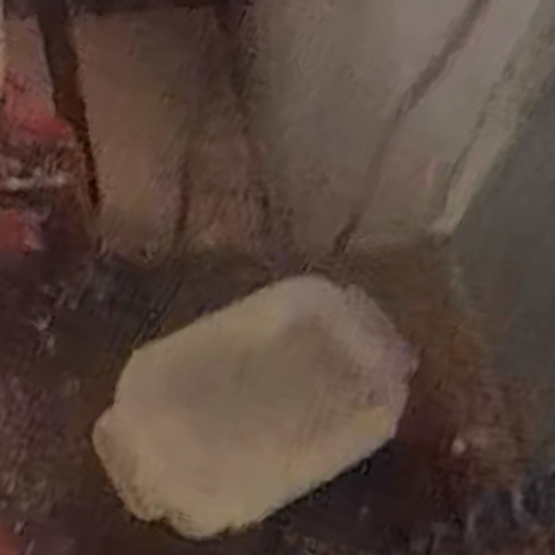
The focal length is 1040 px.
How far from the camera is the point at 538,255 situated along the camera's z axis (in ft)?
1.99

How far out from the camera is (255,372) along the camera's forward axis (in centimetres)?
52.1

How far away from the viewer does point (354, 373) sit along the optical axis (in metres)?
0.54

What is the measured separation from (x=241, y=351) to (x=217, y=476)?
0.214 feet

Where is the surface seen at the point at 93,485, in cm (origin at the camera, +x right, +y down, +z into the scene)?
(-9.2, 10.3, 52.2)

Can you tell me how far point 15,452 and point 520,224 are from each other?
30.5cm

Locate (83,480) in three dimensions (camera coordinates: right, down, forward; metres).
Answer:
(-0.097, 0.101, 0.520)

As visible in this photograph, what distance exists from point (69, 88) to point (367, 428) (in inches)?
18.62

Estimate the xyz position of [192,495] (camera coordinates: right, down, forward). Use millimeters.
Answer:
(-40, 100, 492)

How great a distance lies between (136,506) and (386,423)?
12.8cm

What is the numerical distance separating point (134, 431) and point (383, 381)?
0.13m

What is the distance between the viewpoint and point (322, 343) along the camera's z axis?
542 mm

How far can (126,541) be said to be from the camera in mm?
511

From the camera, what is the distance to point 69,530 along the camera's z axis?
0.51 meters

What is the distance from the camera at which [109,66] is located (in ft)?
3.61

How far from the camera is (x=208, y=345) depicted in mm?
525

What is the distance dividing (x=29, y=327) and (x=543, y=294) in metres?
0.28

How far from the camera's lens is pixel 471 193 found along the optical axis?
2.063 ft
